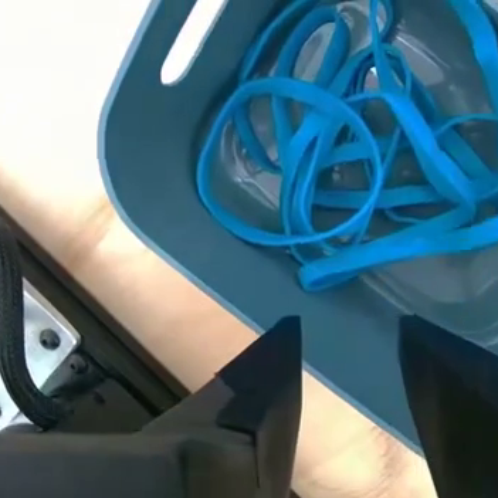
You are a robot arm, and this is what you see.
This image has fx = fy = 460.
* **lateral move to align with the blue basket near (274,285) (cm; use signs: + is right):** -2
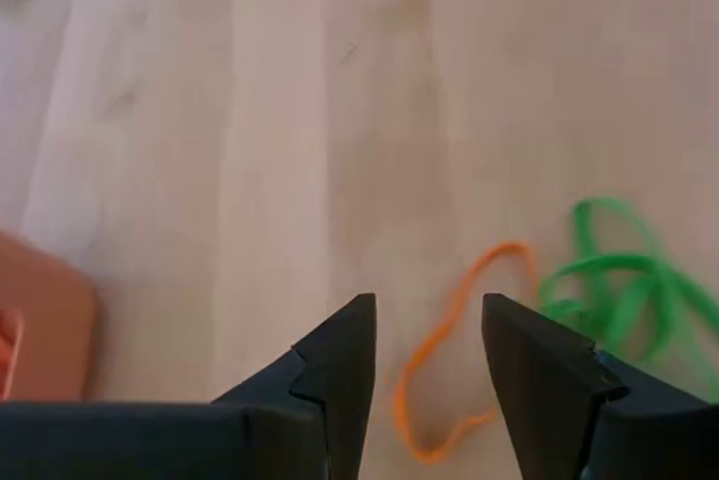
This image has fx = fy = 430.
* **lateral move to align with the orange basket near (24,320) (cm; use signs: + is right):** -12
